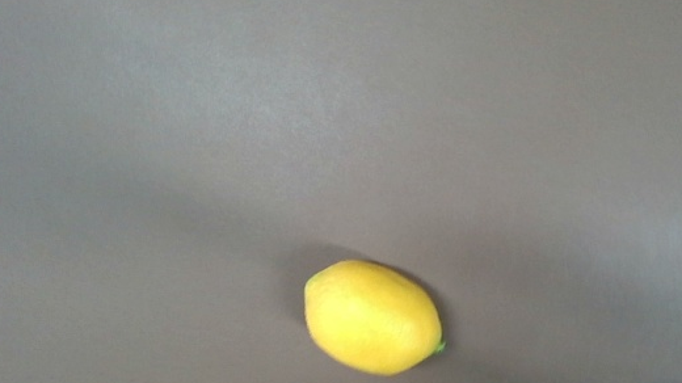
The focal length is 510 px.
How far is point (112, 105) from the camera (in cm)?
32.7
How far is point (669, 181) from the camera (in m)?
0.327
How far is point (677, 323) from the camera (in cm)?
34.2
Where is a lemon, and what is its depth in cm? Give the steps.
Position in the image: (370, 318)
Endpoints: (343, 261), (398, 371)
Span in pixels = √((398 - 343)² + (371 - 261)²) = 123 px
True span ≈ 7.4 cm
Distance = focal length × true span / span in pixels = 510 × 7.4 / 123 = 30.7 cm
